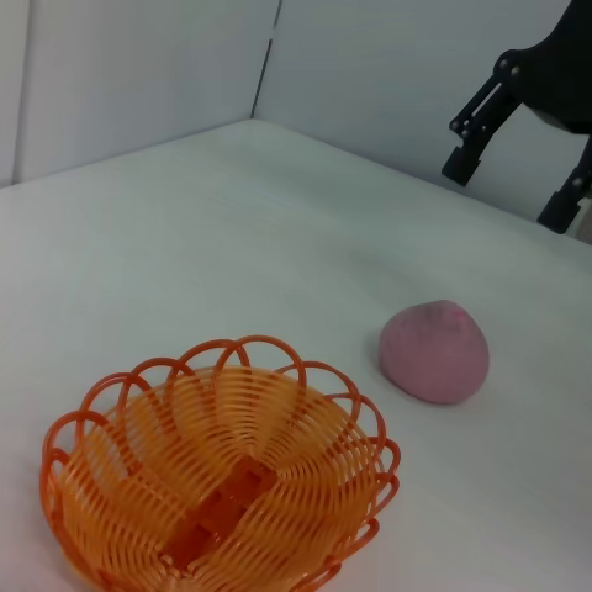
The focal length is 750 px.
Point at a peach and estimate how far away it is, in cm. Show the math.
Position in the image: (433, 353)
Endpoints: (379, 352), (489, 352)
Apparent size = 489 - 379 = 110 px
True size ≈ 6.2 cm
Distance = focal length × true size / apparent size = 750 × 6.2 / 110 = 42.3 cm
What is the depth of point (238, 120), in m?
0.836
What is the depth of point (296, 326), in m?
0.478
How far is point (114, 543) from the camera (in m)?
0.284
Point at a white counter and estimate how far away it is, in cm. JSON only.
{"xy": [112, 248], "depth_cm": 50.7}
